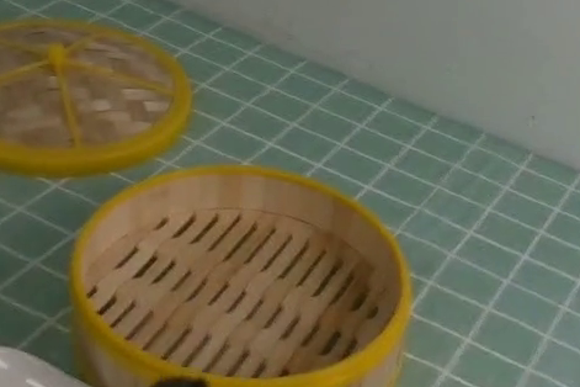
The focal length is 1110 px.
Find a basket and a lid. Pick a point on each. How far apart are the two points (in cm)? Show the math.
Basket: at (239, 266), depth: about 80.3 cm
Lid: at (53, 97), depth: about 93.7 cm
Gap across the image: about 21.8 cm
Depth gap = 93.7 - 80.3 = 13.4 cm
Distance = sqrt(gap across the image^2 + depth gap^2) = sqrt(21.8^2 + 13.4^2) = 25.6 cm
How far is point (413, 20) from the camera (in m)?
1.029
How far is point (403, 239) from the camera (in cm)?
90.5
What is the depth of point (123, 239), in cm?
78.3
